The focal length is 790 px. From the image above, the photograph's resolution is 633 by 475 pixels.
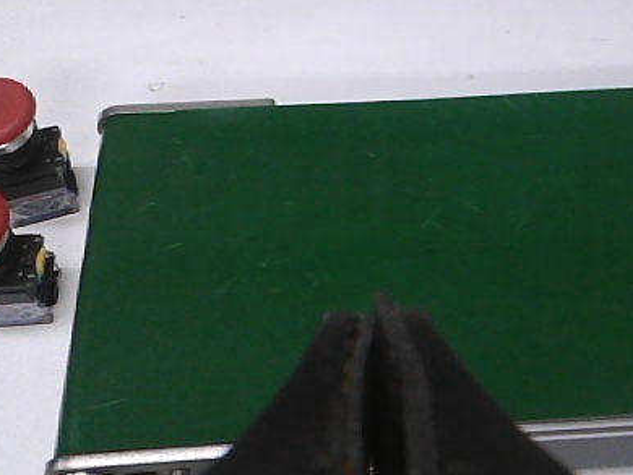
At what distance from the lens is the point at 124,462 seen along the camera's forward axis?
286 mm

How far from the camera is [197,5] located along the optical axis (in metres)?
0.48

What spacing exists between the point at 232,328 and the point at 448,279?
0.09 metres

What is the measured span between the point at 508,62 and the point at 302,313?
227 mm

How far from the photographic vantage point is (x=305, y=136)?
34.9 centimetres

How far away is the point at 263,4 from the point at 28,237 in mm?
209

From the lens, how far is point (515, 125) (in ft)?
1.14

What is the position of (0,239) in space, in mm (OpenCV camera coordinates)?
(-125, 0, 329)

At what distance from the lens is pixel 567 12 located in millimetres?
469

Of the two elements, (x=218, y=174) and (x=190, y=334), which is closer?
(x=190, y=334)

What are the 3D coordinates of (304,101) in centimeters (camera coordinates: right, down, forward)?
(-0.7, -7.7, 44.5)

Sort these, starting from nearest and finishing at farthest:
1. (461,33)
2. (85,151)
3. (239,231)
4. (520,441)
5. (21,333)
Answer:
(520,441) → (239,231) → (21,333) → (85,151) → (461,33)

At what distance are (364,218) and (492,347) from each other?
7.4cm

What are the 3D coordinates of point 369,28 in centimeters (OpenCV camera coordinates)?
(3.2, -12.6, 47.0)

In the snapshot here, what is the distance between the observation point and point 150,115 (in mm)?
358

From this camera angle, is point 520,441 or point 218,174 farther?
point 218,174

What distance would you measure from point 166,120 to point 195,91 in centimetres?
10.0

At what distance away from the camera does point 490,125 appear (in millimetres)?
347

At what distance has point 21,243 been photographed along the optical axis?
36.1 centimetres

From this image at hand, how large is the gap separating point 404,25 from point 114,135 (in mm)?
201

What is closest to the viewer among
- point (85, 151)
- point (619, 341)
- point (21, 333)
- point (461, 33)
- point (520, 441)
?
point (520, 441)

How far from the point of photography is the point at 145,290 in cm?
31.7
